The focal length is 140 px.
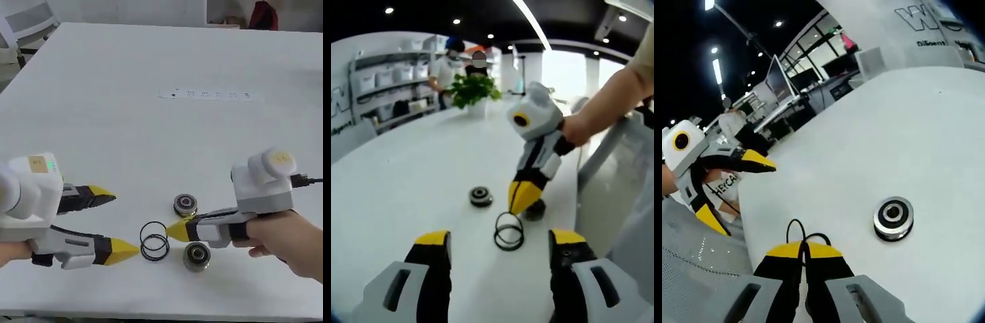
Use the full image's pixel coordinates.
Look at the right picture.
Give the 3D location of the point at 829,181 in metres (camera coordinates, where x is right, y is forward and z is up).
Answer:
(0.011, 0.231, -0.032)

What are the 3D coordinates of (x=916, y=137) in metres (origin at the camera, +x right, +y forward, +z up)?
(0.162, 0.208, 0.045)

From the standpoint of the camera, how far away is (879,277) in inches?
3.50

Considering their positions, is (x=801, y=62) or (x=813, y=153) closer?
(x=813, y=153)

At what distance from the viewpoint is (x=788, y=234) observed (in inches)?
7.00

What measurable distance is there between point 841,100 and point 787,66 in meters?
4.023

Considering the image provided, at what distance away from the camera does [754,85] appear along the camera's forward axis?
12.728ft

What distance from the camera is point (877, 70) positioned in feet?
4.570

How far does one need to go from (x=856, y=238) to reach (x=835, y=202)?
6.5cm

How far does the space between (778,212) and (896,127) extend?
0.915ft

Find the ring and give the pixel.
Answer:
[788, 227]

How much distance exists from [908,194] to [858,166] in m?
0.097

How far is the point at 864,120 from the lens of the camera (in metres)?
0.345

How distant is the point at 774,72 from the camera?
0.600 meters

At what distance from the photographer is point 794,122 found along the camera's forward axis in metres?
2.305

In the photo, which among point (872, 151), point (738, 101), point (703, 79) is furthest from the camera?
point (738, 101)

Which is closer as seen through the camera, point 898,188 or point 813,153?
point 898,188

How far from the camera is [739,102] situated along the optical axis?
3.831 metres
